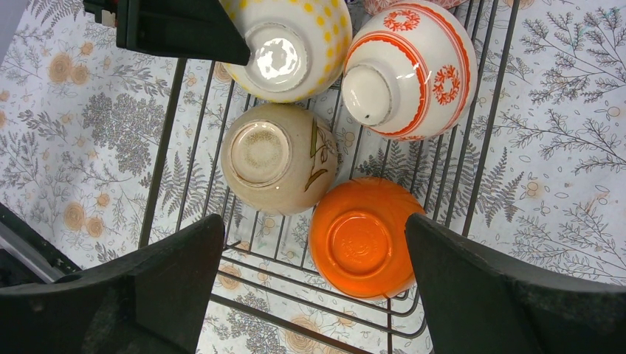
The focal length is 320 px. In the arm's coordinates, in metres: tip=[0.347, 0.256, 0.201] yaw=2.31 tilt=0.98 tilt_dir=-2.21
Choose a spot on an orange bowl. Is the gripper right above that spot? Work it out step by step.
Orange bowl: pixel (362, 240)
Where the gripper would land: (355, 213)
Error right in the picture ≈ 0.006 m
Error up in the picture ≈ -0.022 m
Picture right, in the arm's axes = (cos(yaw), sin(yaw)) = (cos(2.31), sin(2.31)) = (-0.674, 0.739)
Picture up, in the arm's axes = (-sin(yaw), cos(yaw)) = (-0.739, -0.674)
Move = error right × picture right + error up × picture up = 0.006 × (-0.674, 0.739) + (-0.022) × (-0.739, -0.674) = (0.012, 0.019) m
Goal = tip + move = (0.347, 0.256) + (0.012, 0.019) = (0.359, 0.275) m
Distance to move = √(0.012² + 0.019²) = 0.022 m
Lined up (within 0.02 m)? 0.022 ≥ 0.02, so no
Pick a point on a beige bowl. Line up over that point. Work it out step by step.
Beige bowl: pixel (277, 158)
Where the gripper would land: (355, 213)
Error right in the picture ≈ -0.064 m
Error up in the picture ≈ 0.047 m
Picture right, in the arm's axes = (cos(yaw), sin(yaw)) = (cos(2.31), sin(2.31)) = (-0.674, 0.739)
Picture up, in the arm's axes = (-sin(yaw), cos(yaw)) = (-0.739, -0.674)
Move = error right × picture right + error up × picture up = -0.064 × (-0.674, 0.739) + 0.047 × (-0.739, -0.674) = (0.008, -0.079) m
Goal = tip + move = (0.347, 0.256) + (0.008, -0.079) = (0.355, 0.177) m
Distance to move = √(0.008² + (-0.079)²) = 0.079 m
Lined up before moving (within 0.02 m)? 0.079 ≥ 0.02, so no
